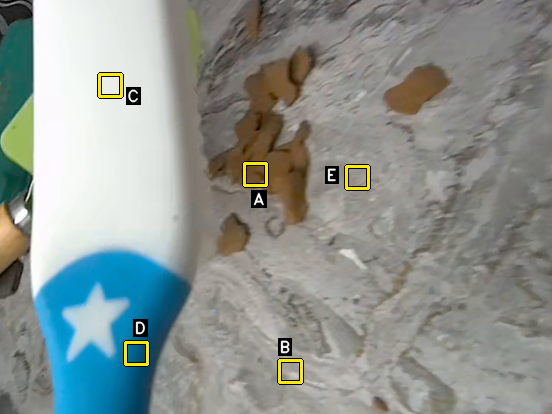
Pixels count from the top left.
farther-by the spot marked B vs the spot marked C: 7.5 inches
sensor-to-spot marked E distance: 11.9 inches
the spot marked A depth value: 13.4 inches
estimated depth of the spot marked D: 3.5 inches
